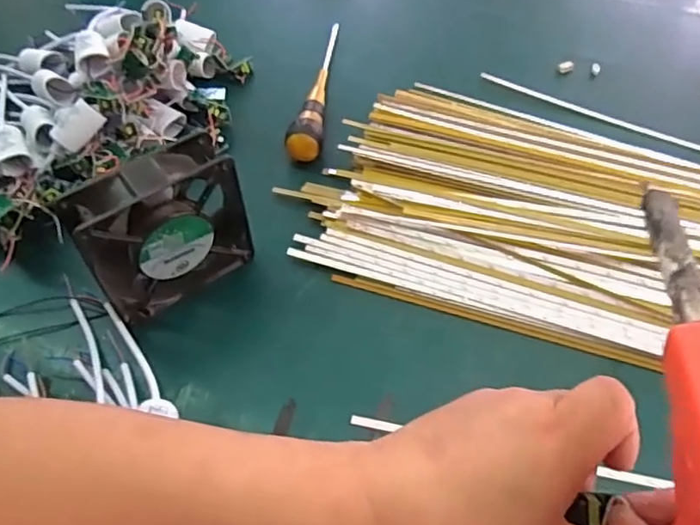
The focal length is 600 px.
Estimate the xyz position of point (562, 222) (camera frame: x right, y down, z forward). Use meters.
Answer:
(0.177, -0.034, 0.501)

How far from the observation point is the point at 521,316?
0.475 meters

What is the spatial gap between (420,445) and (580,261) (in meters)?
0.303

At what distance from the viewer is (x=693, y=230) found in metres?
0.480

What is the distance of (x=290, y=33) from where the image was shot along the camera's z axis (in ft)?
2.420

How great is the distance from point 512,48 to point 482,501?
604 mm

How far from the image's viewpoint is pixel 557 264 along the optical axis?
48.6cm

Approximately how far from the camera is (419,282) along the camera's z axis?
0.493 meters

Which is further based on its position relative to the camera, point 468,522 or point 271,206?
point 271,206

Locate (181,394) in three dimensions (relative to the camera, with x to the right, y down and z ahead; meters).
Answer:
(-0.122, 0.096, 0.438)

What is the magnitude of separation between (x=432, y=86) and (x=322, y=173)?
17.8cm

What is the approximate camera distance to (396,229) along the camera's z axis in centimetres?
51.5

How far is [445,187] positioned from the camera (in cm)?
52.7

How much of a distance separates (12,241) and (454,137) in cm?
38.7

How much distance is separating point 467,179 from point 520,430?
332 mm

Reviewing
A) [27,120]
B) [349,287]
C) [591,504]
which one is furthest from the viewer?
[27,120]

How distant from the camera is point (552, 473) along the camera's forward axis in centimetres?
22.4

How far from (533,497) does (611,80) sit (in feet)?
1.897

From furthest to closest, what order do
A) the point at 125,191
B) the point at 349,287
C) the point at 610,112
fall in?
the point at 610,112
the point at 349,287
the point at 125,191

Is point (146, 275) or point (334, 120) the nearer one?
point (146, 275)

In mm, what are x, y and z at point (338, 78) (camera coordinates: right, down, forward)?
(-13, -204, 669)

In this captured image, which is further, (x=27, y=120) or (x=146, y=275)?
(x=27, y=120)

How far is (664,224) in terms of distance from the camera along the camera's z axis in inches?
9.79
